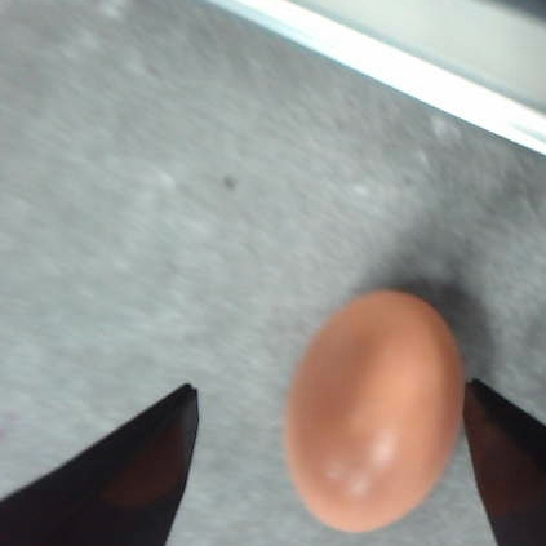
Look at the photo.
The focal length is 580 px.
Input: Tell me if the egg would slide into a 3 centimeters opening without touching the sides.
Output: no
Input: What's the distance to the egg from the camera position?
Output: 13.3 centimeters
